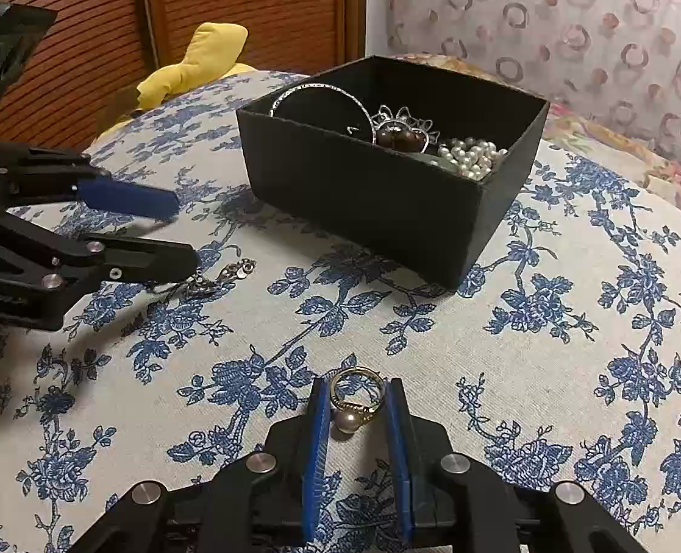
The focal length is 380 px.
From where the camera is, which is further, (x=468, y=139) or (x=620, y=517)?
(x=468, y=139)

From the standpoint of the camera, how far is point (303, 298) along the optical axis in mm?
161

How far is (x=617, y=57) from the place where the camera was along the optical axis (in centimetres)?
122.1

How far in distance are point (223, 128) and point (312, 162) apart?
170mm

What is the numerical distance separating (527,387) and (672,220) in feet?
0.670

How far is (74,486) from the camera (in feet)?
0.334

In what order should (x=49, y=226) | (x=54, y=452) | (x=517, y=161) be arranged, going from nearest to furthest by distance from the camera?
(x=54, y=452), (x=517, y=161), (x=49, y=226)

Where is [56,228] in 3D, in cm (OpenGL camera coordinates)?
(-20.9, 3.8, -21.6)

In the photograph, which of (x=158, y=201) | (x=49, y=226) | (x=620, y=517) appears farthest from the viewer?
(x=49, y=226)

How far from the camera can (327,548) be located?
9.3cm

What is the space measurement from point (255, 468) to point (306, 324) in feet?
0.264

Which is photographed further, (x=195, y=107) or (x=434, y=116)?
(x=195, y=107)

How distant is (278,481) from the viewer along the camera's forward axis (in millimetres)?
74

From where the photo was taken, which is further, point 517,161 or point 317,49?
point 317,49

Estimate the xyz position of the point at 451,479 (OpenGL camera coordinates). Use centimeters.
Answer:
(2.4, -4.4, -7.0)

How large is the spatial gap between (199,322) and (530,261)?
0.520ft

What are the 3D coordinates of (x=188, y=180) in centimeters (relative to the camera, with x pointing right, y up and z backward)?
(-10.3, 6.6, -23.5)

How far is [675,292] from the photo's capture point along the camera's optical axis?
0.150 meters

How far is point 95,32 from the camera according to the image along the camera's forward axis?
1.870 ft

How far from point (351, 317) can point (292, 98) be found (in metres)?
0.129

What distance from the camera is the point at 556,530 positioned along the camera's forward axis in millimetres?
53

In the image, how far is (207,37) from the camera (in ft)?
1.774

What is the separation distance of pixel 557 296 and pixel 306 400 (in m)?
0.121
